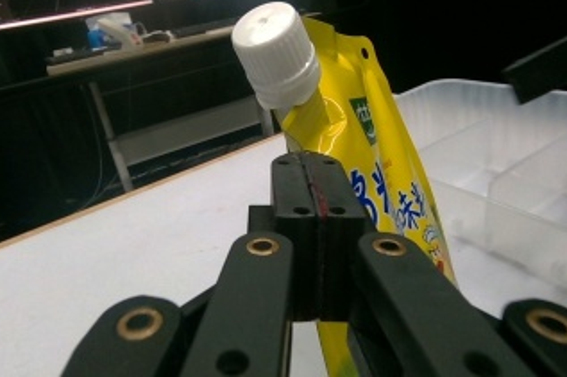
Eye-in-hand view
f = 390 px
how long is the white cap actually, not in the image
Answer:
around 37 mm
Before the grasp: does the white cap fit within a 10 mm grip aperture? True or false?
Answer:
false
